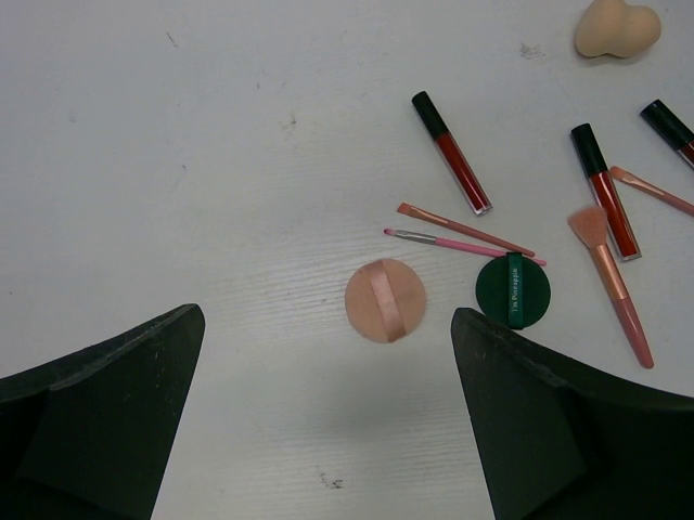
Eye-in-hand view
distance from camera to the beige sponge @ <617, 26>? Around 29.0 cm.
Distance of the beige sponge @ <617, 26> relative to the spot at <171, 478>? Around 45.0 cm.
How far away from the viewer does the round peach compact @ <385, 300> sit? Around 29.8 cm.
